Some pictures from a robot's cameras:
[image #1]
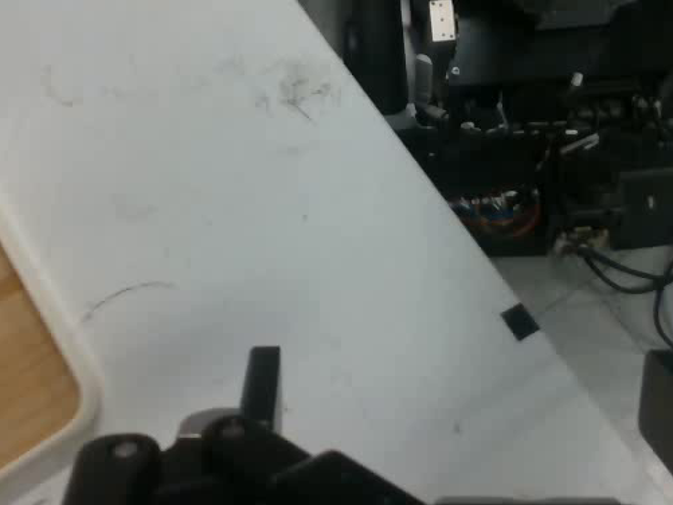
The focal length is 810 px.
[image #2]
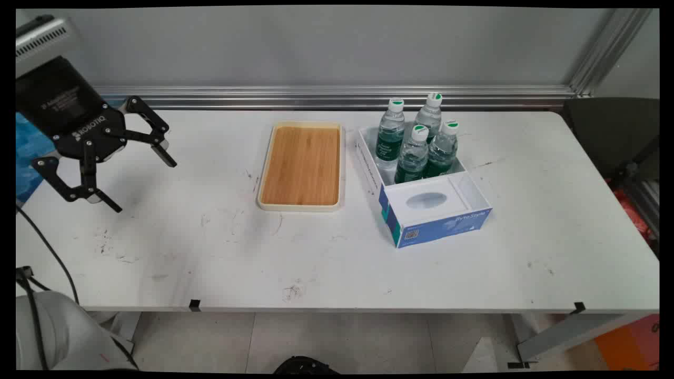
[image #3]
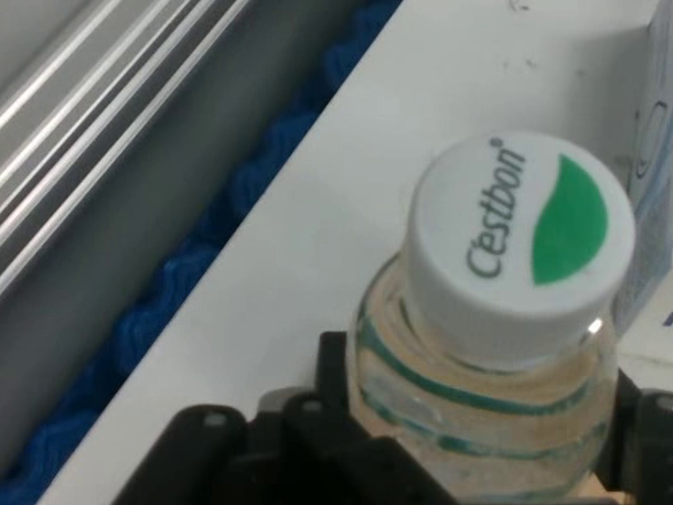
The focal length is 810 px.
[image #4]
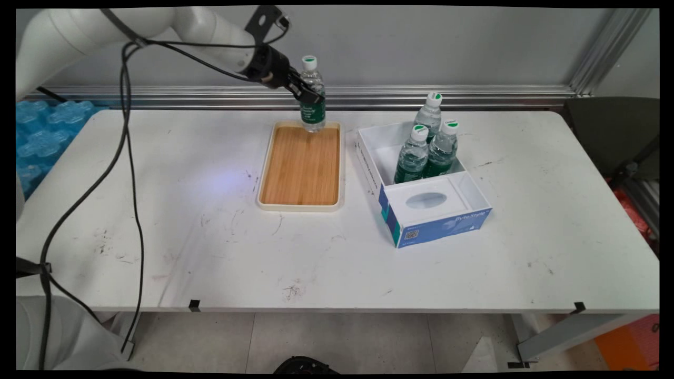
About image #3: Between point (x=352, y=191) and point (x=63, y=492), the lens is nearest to point (x=63, y=492).
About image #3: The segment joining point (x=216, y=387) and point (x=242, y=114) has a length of 0.387m.
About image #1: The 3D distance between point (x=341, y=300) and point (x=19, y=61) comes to 0.248m.
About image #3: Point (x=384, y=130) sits 0.422m from the camera.
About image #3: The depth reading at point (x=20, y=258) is 0.485m.
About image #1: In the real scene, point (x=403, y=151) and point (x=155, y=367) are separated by 0.189m, point to point.
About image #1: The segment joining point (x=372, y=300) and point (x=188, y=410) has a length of 0.118m.
